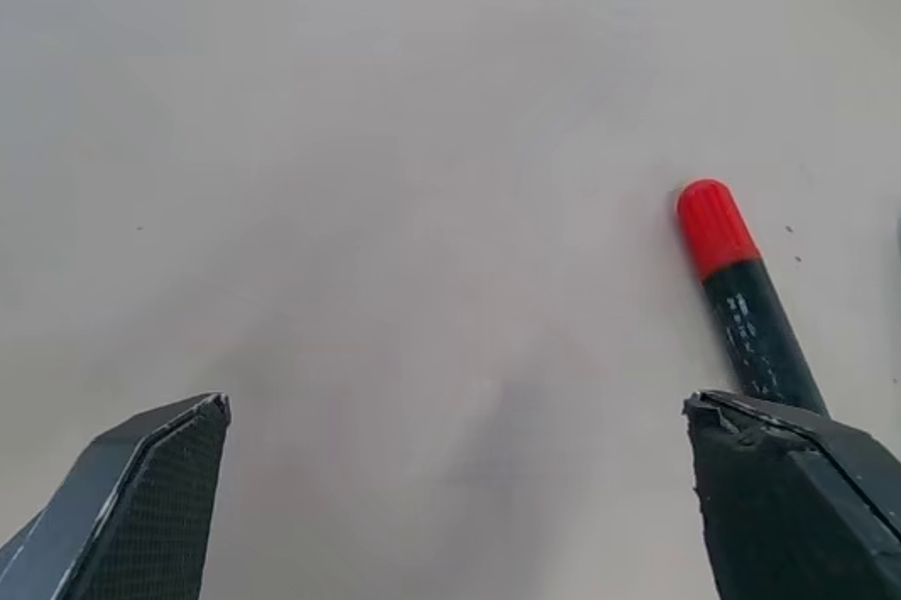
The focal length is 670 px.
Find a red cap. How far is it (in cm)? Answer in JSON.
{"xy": [715, 230], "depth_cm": 19.4}
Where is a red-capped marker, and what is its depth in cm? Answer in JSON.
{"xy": [749, 315], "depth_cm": 18.3}
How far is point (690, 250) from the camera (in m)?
0.199
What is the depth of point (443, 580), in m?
0.132
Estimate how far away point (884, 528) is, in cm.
6.1
